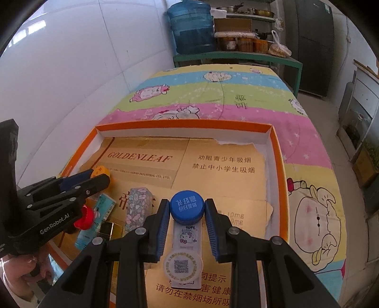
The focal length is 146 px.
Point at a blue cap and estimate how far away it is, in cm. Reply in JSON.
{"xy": [187, 210], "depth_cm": 11.4}
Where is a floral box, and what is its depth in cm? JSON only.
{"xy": [137, 206], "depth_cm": 12.9}
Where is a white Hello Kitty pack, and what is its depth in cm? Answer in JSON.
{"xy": [187, 246], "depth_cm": 10.8}
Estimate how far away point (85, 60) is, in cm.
23.4
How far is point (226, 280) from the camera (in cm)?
9.3
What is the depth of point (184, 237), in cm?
11.3
